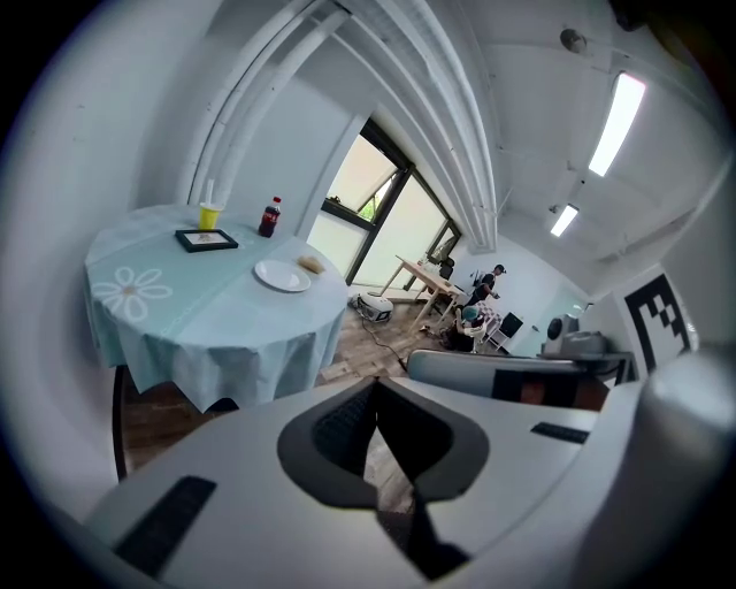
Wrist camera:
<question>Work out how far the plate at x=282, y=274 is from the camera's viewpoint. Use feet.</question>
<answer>1.5 ft</answer>
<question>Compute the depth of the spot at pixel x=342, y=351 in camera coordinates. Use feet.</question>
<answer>4.4 ft</answer>
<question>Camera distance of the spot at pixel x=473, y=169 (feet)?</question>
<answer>4.7 ft</answer>
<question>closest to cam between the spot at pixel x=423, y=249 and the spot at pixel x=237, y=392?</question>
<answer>the spot at pixel x=237, y=392</answer>
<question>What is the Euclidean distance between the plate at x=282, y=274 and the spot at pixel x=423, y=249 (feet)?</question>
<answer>10.0 ft</answer>
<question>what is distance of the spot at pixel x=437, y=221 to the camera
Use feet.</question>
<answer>9.4 ft</answer>
